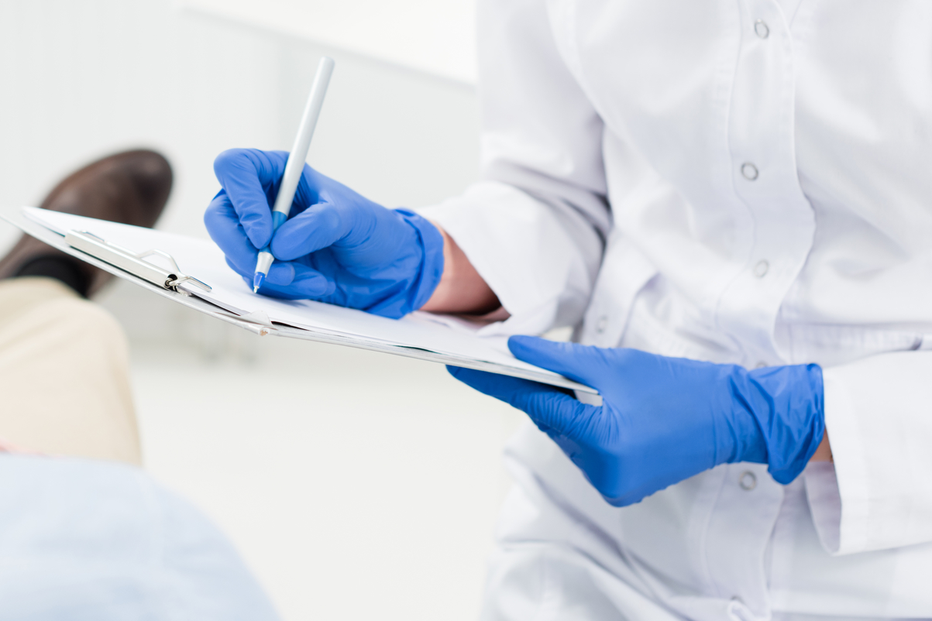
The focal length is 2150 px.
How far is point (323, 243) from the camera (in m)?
1.218
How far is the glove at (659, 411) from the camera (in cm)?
128.5
